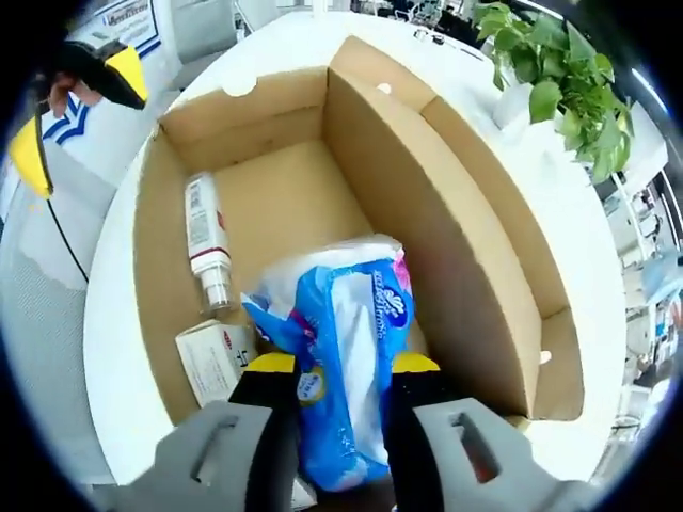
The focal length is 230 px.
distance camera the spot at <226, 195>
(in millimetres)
185 mm

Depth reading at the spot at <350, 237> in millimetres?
184 mm

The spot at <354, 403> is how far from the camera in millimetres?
68 mm

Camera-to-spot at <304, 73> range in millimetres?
140 mm

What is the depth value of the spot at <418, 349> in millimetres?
155 mm

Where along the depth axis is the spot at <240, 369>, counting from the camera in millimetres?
93 mm

